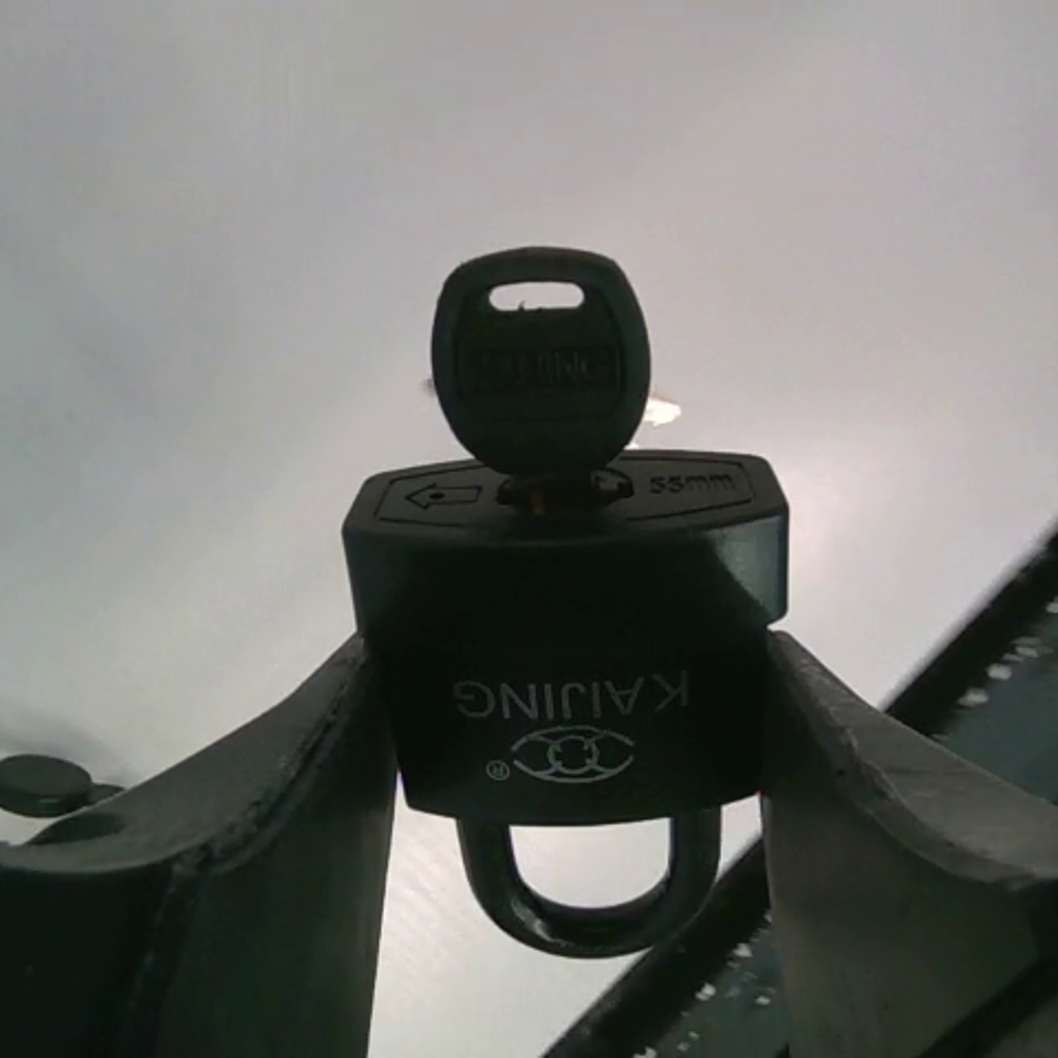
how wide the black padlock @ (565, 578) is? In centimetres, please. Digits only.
5.6
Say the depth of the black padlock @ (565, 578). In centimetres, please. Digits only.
11.5
